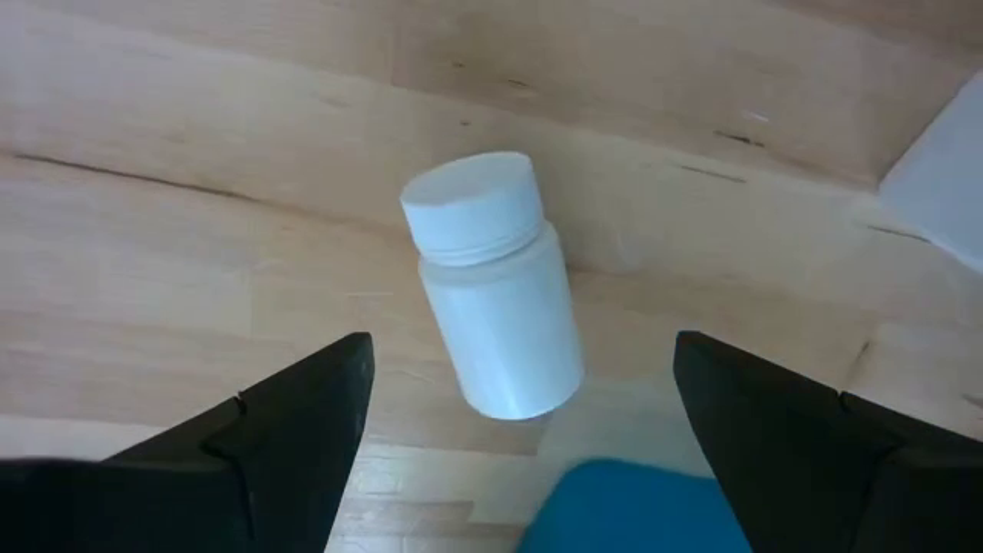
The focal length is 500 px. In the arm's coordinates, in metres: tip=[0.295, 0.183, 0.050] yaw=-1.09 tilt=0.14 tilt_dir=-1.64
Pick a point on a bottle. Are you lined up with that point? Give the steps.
Bottle: at (493, 271)
Going straight down, the gripper lands at: (518, 308)
Gap right in the image ≈ -0.007 m
Gap up in the image ≈ 0.010 m
Image right, in the arm's axes = (cos(yaw), sin(yaw)) = (cos(-1.09), sin(-1.09)) = (0.462, -0.887)
Image up, in the arm's axes = (-sin(yaw), cos(yaw)) = (0.887, 0.462)
Move = gap right × image right + gap up × image up = -0.007 × (0.462, -0.887) + 0.010 × (0.887, 0.462) = (0.006, 0.011) m
Goal = tip + move = (0.295, 0.183) + (0.006, 0.011) = (0.301, 0.194) m
Distance to move = √(0.006² + 0.011²) = 0.013 m
Lined up (within 0.02 m)? 0.013 < 0.02, so yes
